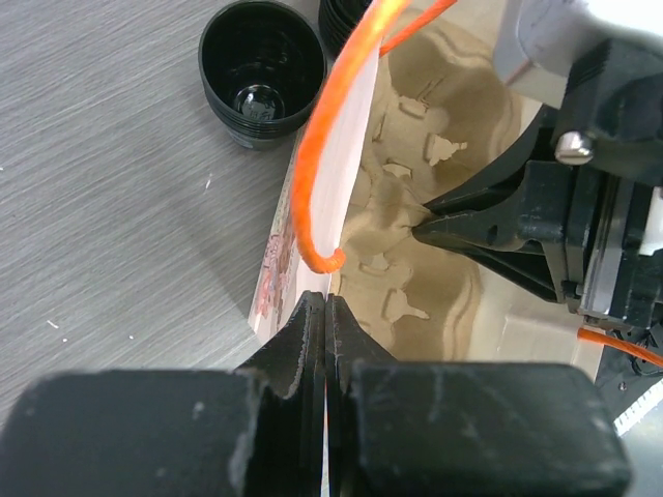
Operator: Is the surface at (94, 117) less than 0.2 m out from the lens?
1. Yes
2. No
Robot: 2.
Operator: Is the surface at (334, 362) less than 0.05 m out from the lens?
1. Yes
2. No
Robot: 2.
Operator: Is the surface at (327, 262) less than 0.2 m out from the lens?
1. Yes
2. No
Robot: 1.
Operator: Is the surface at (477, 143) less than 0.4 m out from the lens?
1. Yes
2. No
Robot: 1.
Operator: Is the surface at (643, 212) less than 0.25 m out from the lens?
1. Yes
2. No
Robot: 1.
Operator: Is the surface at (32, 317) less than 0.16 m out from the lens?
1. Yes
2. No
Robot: 2.
